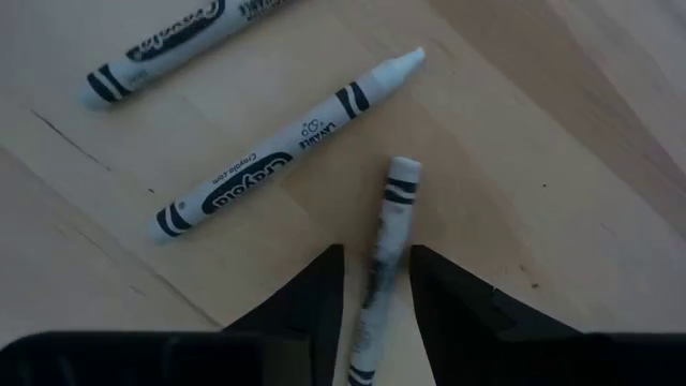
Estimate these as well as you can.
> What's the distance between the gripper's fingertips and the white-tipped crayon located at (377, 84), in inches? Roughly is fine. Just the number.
2
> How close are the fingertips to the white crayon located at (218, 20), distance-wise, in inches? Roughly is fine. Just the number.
3
